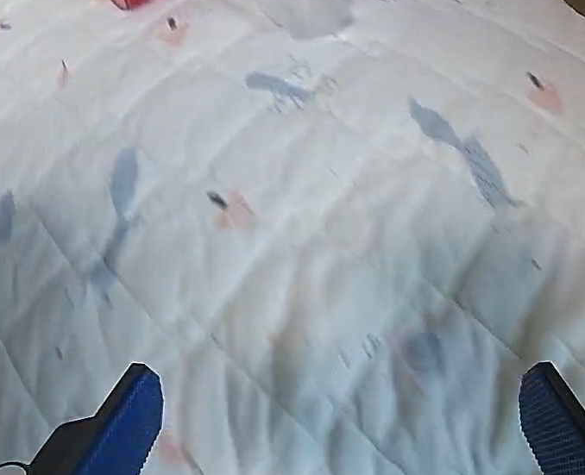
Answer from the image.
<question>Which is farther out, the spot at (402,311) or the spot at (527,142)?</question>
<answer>the spot at (527,142)</answer>
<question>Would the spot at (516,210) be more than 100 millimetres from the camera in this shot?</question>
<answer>yes</answer>
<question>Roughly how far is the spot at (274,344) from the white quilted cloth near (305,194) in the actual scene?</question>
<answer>about 84 millimetres</answer>
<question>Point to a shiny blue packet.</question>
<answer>I don't see a shiny blue packet.</answer>
